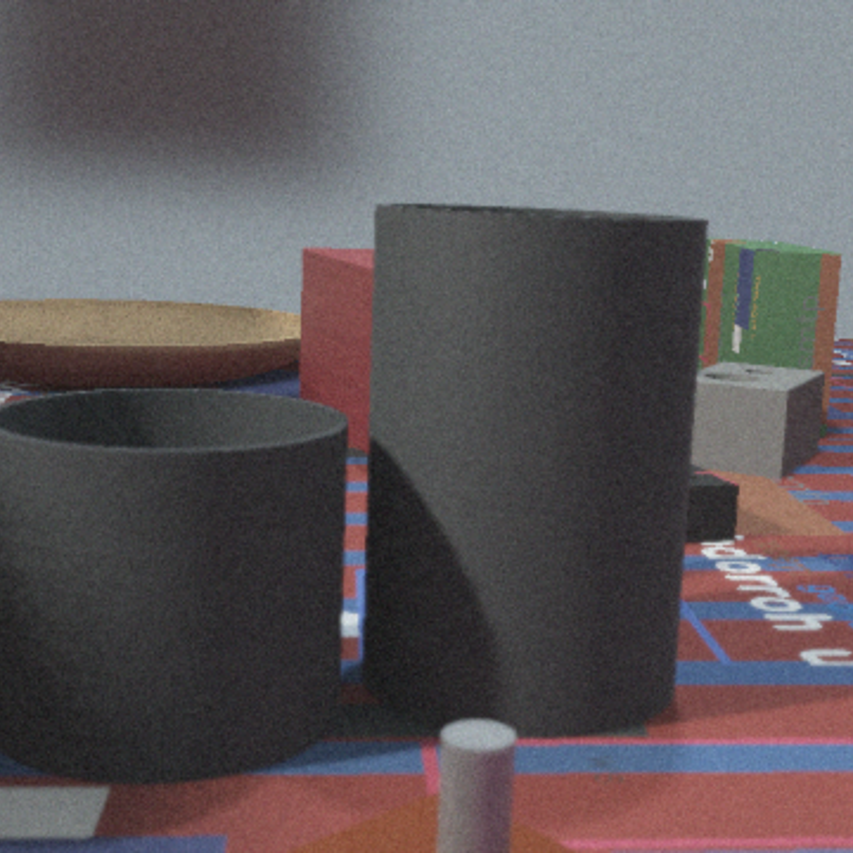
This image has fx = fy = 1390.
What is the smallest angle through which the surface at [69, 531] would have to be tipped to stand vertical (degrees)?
approx. 0°

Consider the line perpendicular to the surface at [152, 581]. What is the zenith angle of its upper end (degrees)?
approx. 90°

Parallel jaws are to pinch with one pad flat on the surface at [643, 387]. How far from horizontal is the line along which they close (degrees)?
approx. 0°

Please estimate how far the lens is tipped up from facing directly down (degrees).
approx. 80°

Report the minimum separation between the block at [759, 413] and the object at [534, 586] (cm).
approx. 19.0 centimeters

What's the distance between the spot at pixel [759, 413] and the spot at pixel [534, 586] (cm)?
approx. 28.9 centimeters

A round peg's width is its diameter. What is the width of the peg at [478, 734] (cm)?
approx. 0.9 centimeters

